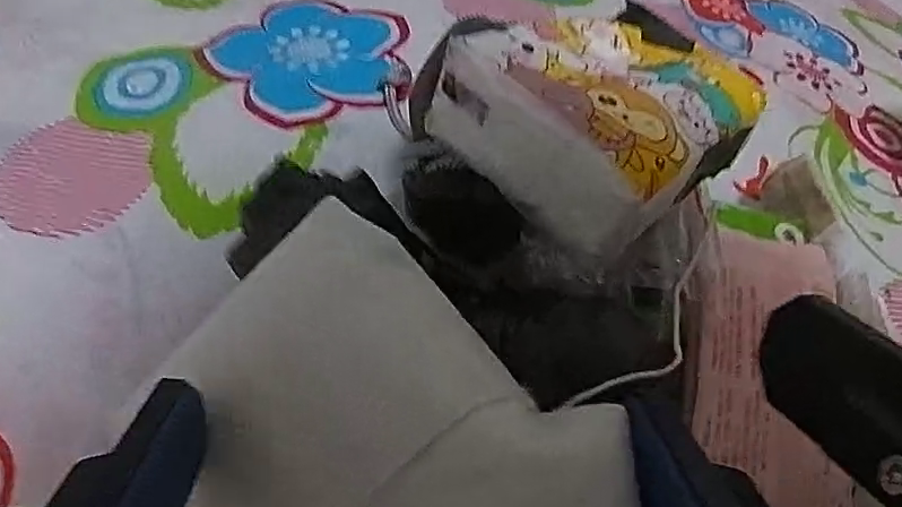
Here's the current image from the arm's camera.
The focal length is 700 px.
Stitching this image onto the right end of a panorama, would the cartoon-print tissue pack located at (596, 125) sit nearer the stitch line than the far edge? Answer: no
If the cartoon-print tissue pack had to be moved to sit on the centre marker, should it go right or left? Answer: left
